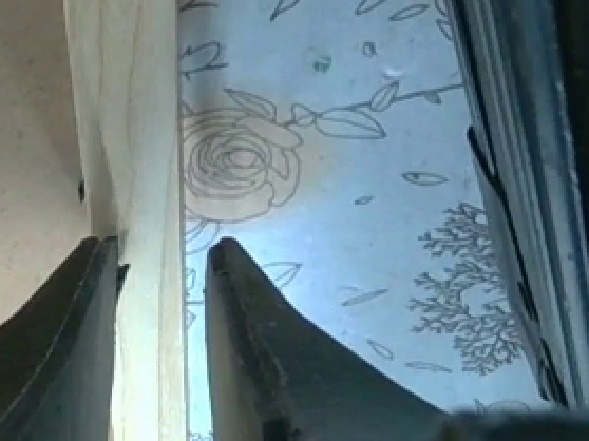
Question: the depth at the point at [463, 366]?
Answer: It's 20.2 centimeters away.

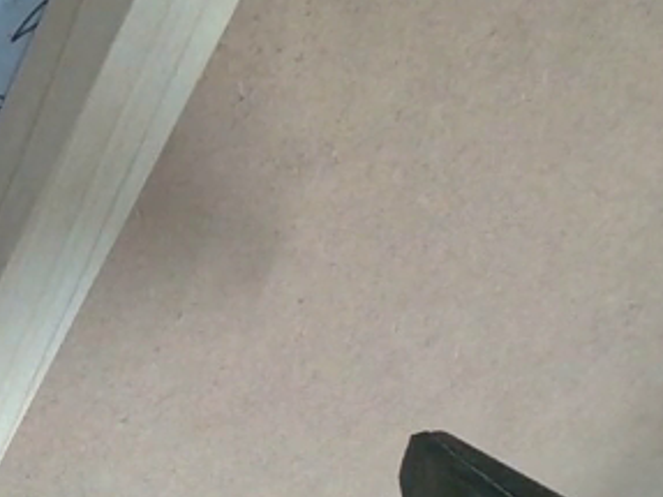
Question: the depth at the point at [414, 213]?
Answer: It's 19.1 centimeters away.

